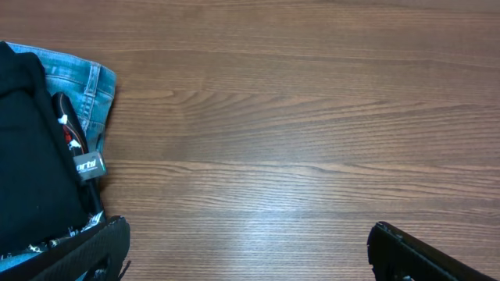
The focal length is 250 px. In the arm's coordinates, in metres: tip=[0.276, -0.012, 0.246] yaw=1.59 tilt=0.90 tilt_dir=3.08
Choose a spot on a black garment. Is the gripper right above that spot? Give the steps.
Black garment: pixel (41, 205)
Spot straight below the gripper: (229, 251)
Offset right in the image ≈ -0.179 m
Offset up in the image ≈ 0.034 m
Image right, in the arm's axes = (cos(yaw), sin(yaw)) = (cos(1.59), sin(1.59)) = (-0.019, 1.000)
Image up, in the arm's axes = (-sin(yaw), cos(yaw)) = (-1.000, -0.019)
Move = offset right × image right + offset up × image up = -0.179 × (-0.019, 1.000) + 0.034 × (-1.000, -0.019) = (-0.031, -0.180) m
Goal = tip + move = (0.276, -0.012) + (-0.031, -0.180) = (0.245, -0.192) m
Length of the move = √((-0.031)² + (-0.180)²) = 0.183 m
Lined up (within 0.02 m)? 0.183 ≥ 0.02, so no
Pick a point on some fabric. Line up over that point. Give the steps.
Fabric: pixel (76, 77)
Spot straight below the gripper: (229, 251)
Offset right in the image ≈ -0.211 m
Offset up in the image ≈ 0.206 m
Image right, in the arm's axes = (cos(yaw), sin(yaw)) = (cos(1.59), sin(1.59)) = (-0.019, 1.000)
Image up, in the arm's axes = (-sin(yaw), cos(yaw)) = (-1.000, -0.019)
Move = offset right × image right + offset up × image up = -0.211 × (-0.019, 1.000) + 0.206 × (-1.000, -0.019) = (-0.202, -0.215) m
Goal = tip + move = (0.276, -0.012) + (-0.202, -0.215) = (0.074, -0.227) m
Length of the move = √((-0.202)² + (-0.215)²) = 0.295 m
Lined up before the move (within 0.02 m)? 0.295 ≥ 0.02, so no
